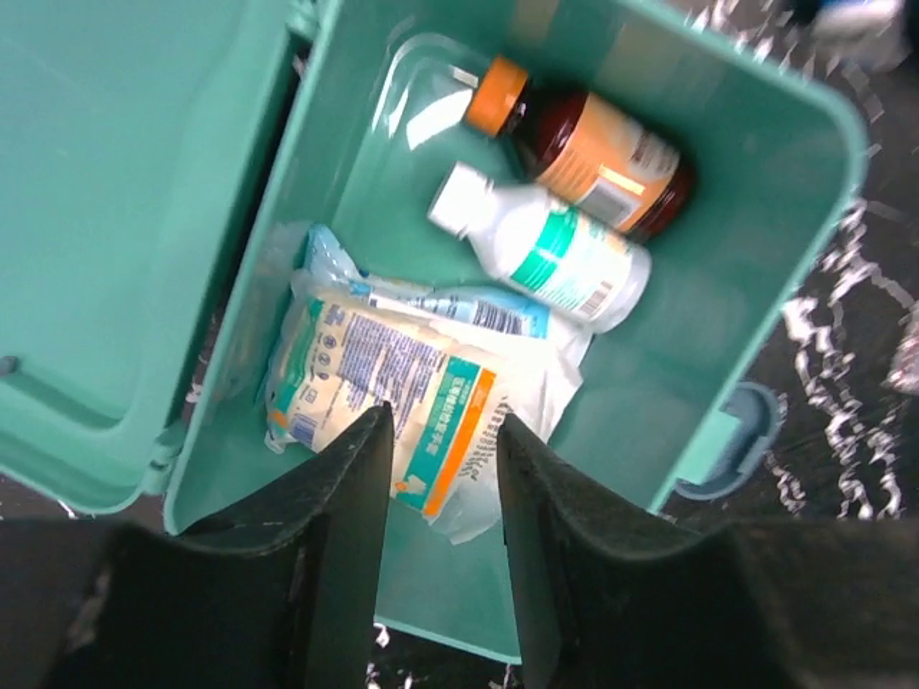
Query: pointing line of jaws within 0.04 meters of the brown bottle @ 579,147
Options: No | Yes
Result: No
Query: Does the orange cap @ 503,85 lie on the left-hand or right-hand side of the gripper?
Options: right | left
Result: right
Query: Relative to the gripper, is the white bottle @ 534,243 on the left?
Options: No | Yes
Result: No
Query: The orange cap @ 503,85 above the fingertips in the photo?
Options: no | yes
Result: yes
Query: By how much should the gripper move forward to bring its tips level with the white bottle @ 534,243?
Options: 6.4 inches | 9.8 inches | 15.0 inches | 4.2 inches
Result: 4.2 inches
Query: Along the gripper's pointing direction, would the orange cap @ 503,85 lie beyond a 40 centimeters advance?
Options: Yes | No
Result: No
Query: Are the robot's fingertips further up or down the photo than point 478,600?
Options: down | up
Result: up
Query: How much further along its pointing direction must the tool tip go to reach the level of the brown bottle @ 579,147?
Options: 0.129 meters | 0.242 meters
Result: 0.129 meters
